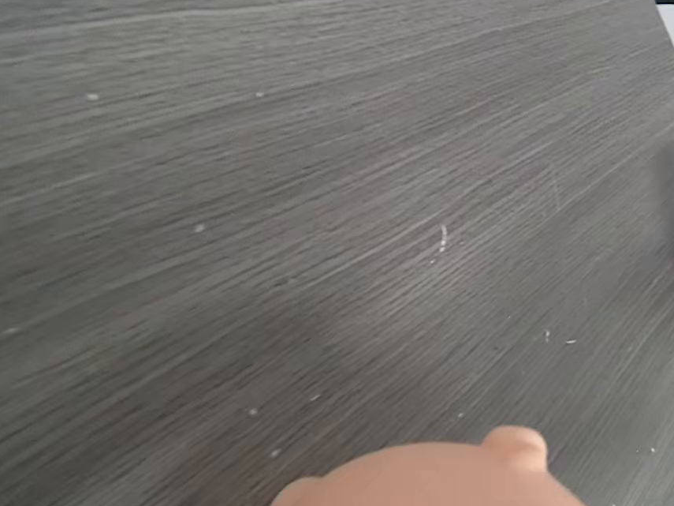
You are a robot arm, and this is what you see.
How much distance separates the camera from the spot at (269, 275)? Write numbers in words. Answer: Nineteen centimetres
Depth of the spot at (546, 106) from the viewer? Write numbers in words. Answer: Thirty centimetres
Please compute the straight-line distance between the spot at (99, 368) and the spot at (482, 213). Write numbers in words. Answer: Seventeen centimetres
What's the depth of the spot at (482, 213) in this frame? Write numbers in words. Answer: Twenty-five centimetres
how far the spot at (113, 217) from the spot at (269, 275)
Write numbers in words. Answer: Five centimetres
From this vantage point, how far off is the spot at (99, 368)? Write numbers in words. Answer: Sixteen centimetres
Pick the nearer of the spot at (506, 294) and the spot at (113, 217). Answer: The spot at (113, 217)
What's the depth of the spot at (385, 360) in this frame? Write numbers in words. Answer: Twenty centimetres
